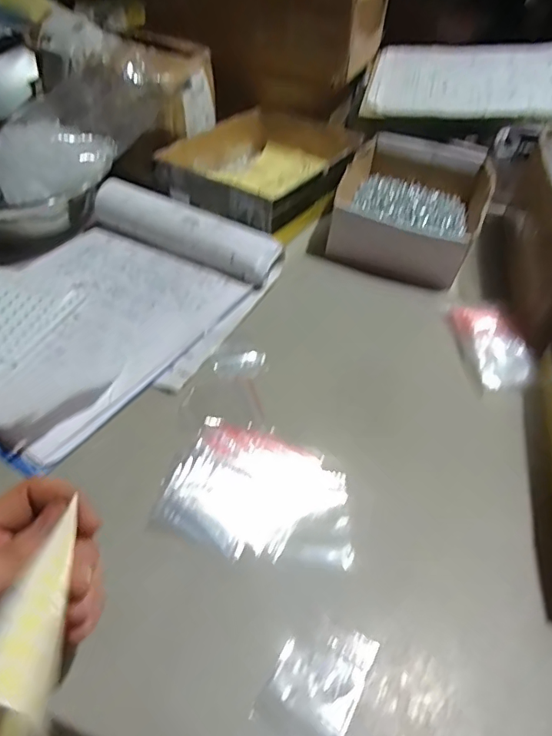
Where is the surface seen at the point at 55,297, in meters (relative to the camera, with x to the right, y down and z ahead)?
(-0.210, -0.067, 0.484)

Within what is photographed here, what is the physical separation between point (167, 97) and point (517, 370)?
1.575 ft

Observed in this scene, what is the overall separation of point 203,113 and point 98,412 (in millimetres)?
438

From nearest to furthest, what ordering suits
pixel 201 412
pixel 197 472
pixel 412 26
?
pixel 197 472 → pixel 201 412 → pixel 412 26

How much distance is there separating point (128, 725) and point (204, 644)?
56 millimetres

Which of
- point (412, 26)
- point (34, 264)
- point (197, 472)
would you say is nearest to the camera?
point (197, 472)

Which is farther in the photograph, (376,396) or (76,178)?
(76,178)

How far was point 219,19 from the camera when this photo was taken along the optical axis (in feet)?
2.249

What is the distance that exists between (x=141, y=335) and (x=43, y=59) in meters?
0.396

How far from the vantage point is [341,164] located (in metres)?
0.632

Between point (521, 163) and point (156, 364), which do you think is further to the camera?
point (521, 163)

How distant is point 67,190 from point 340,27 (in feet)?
1.327

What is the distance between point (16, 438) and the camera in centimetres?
37.5

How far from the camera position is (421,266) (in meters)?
0.559

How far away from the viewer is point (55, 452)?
1.227 ft

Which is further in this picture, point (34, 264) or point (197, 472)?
point (34, 264)

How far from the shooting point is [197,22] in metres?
0.692

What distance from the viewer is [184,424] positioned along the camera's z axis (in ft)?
1.328

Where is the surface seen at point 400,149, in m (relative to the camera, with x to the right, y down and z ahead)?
(0.173, -0.305, 0.708)

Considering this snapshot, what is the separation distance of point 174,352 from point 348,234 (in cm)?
24.9

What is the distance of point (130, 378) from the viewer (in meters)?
0.426

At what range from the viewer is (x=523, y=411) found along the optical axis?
447mm

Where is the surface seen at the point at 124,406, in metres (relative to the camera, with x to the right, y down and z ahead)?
(-0.122, 0.031, 0.410)
